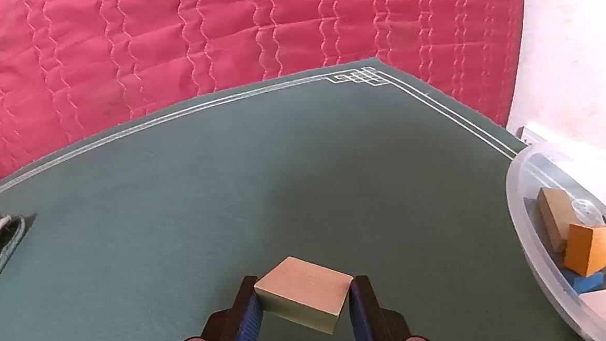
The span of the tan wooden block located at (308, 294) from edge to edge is 2.9 cm.
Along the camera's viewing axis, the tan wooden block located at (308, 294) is 10.5 cm out.
